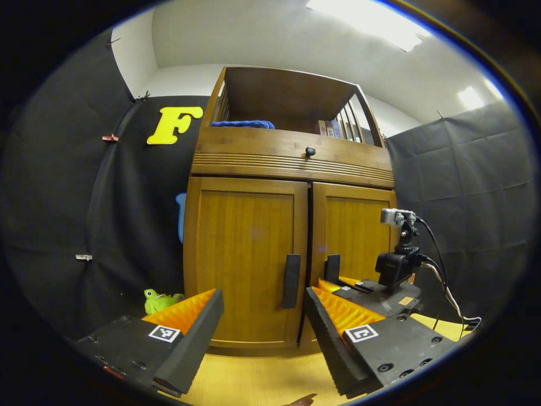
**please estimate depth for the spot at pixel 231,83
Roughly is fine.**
The camera is 63 cm from the spot at pixel 231,83.

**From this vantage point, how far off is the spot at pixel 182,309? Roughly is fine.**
About 10 cm.

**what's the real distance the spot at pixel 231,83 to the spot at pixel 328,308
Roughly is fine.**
They're about 90 cm apart.

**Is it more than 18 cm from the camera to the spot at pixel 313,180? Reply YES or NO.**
YES

